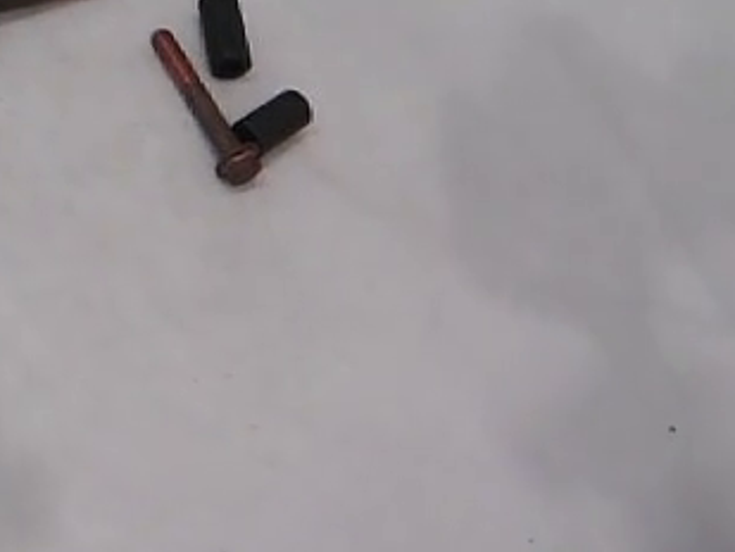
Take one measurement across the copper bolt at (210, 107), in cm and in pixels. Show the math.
Physical span ≈ 7.3 cm
Opposite edges: (174, 35), (248, 182)
Span in pixels = √((248 - 174)² + (182 - 35)²) = 165 px
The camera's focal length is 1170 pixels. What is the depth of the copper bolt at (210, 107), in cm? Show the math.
Distance = focal length · physical span / span in pixels = 1170 · 7.3 / 165 = 51.8 cm
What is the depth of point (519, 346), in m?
0.517
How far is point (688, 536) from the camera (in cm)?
51.3
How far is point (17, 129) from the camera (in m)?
0.456
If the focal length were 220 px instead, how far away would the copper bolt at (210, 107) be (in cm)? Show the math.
Distance = focal length · physical span / span in pixels = 220 · 7.3 / 165 = 9.7 cm
